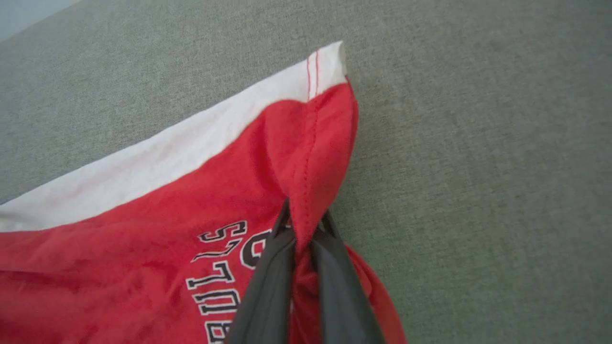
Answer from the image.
Q: depth from camera for the shorts at (167, 215)
Measure in inches. Just the number.
A: 4.9
Q: how far between the shorts at (167, 215) and the spot at (417, 34)
Measure in inches. Just the number.
A: 7.1
Q: Not the pixel distance, the real one: how far is the spot at (115, 286) from the spot at (381, 207)? Measure in inches. Just the number.
A: 5.7
Q: Is the spot at (115, 286) in front of the spot at (401, 47), as seen from the camera?
A: yes
Q: What depth would a depth sensor at the camera report for the spot at (535, 205)? Measure in inches. Just the number.
A: 4.3
Q: How much distance lies between the spot at (535, 205) and the spot at (452, 307), point to point? Measure in inches. Just the number.
A: 2.5
Q: Compared with the spot at (381, 207), is the spot at (134, 49) farther from the camera?
A: yes
